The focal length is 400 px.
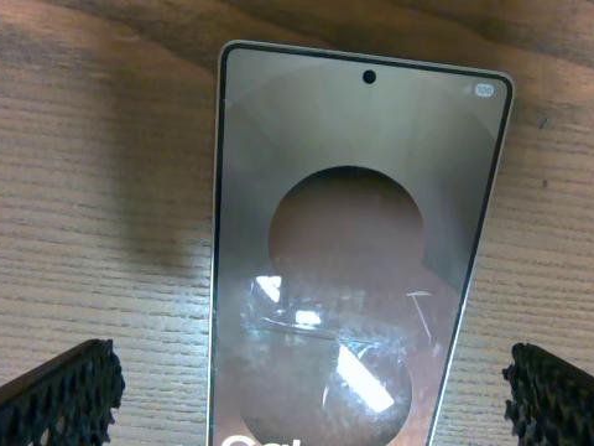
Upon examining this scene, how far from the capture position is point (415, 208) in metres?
0.12

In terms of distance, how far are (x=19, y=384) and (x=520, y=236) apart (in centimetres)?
13.4

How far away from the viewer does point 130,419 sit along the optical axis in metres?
0.14

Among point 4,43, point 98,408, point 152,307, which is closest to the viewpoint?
point 98,408

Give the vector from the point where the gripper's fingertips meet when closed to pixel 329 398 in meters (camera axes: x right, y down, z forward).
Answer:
(0.006, 0.027, 0.043)

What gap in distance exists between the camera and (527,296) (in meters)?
0.13

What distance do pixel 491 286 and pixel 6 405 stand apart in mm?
129

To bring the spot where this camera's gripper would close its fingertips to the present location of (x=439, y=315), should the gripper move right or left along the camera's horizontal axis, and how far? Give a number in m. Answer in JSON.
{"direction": "right", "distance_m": 0.042}

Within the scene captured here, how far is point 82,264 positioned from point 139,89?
0.06 m

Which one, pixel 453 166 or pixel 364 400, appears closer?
pixel 453 166

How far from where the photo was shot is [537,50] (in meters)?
0.11

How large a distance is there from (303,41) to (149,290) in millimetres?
88

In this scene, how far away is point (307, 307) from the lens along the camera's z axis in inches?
5.11

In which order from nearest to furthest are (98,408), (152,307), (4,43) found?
(98,408), (4,43), (152,307)

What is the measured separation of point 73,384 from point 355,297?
8.0 cm

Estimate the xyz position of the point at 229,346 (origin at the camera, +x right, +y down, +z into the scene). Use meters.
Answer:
(-0.022, 0.041, 0.134)

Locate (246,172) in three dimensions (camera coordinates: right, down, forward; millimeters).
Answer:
(-14, -14, 117)

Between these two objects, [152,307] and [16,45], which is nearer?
[16,45]

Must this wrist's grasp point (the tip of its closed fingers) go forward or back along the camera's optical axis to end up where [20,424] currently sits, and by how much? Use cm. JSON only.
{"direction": "back", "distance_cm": 2.6}

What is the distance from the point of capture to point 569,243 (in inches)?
4.92

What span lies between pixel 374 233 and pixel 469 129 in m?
0.04

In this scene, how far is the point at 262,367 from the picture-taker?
13.7 cm

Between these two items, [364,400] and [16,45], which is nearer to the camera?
[16,45]

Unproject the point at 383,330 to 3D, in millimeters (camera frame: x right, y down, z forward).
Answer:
(28, 35, 131)

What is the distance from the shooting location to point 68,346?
136mm

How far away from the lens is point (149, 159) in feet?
0.39

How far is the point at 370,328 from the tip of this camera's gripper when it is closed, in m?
0.04
